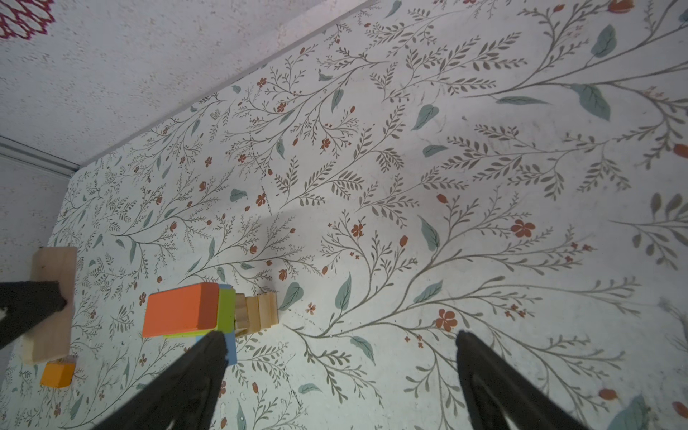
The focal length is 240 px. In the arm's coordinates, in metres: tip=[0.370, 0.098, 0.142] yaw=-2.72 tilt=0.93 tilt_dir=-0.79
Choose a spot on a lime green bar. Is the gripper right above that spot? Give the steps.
Lime green bar: pixel (227, 311)
Where the gripper would land: (404, 327)
Offset right in the image ≈ -0.112 m
Offset up in the image ≈ 0.013 m
Image right, in the arm's axes = (cos(yaw), sin(yaw)) = (cos(-2.72), sin(-2.72)) = (-0.912, -0.409)
Image up, in the arm's axes = (-sin(yaw), cos(yaw)) = (0.409, -0.912)
Move = offset right × image right + offset up × image up = -0.112 × (-0.912, -0.409) + 0.013 × (0.409, -0.912) = (0.107, 0.034) m
Target = tip + move = (0.370, 0.098) + (0.107, 0.034) = (0.477, 0.132) m
Length of the move = √(0.107² + 0.034²) = 0.112 m
Lined up (within 0.02 m)? 0.112 ≥ 0.02, so no
